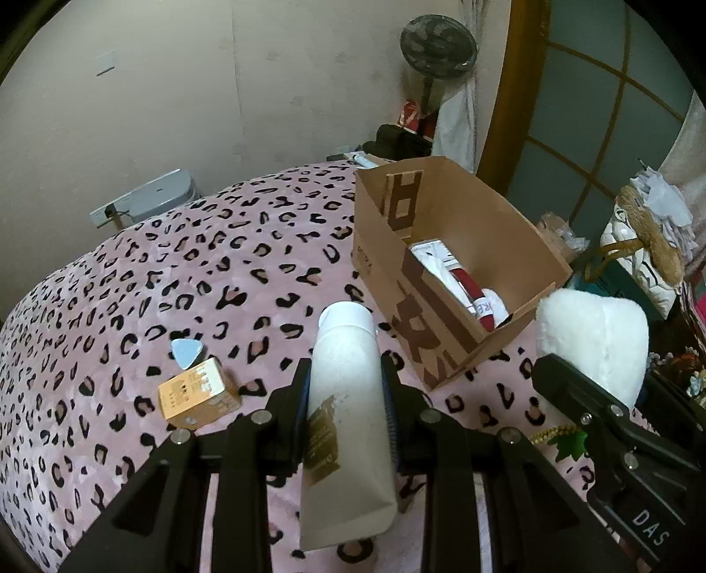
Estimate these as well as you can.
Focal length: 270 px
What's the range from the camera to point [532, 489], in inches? 1.8
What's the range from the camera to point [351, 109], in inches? 44.7
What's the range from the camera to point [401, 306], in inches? 11.6
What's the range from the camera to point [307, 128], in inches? 43.9
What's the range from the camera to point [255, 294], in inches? 14.4
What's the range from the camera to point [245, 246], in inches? 17.0
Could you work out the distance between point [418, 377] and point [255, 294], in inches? 9.5
